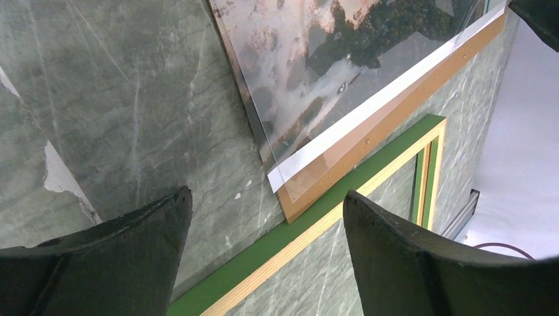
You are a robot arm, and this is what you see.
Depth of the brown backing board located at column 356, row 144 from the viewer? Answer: 9.3 in
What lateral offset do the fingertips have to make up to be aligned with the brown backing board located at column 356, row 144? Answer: right: 2.7 in
